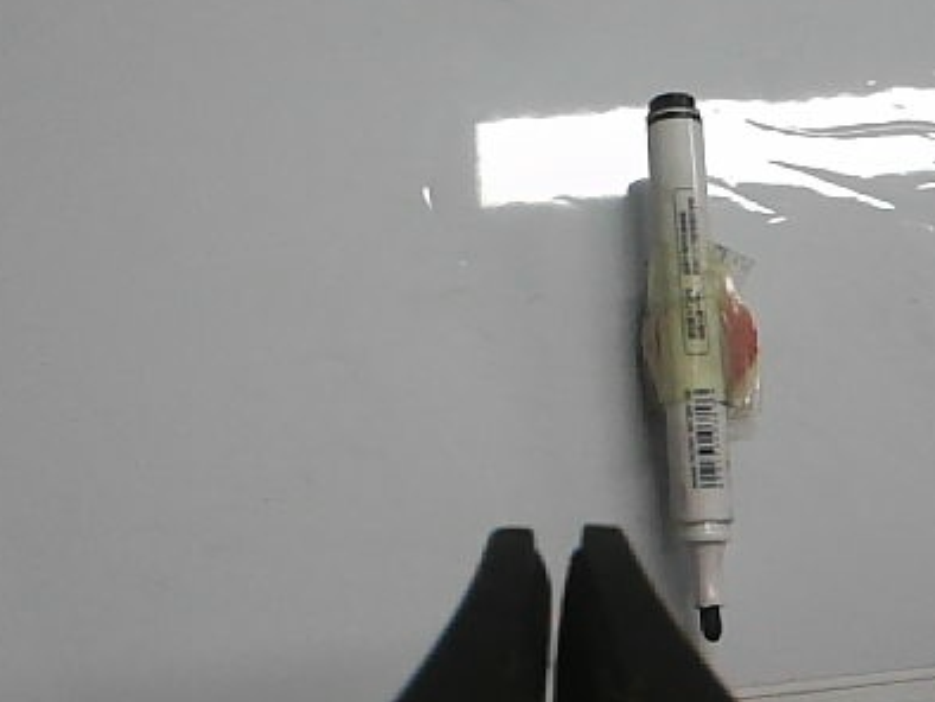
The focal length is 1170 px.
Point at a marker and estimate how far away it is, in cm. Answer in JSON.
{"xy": [687, 364], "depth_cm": 28.5}
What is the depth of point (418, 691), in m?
0.082
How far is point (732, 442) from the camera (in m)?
0.305
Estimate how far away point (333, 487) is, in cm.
29.1
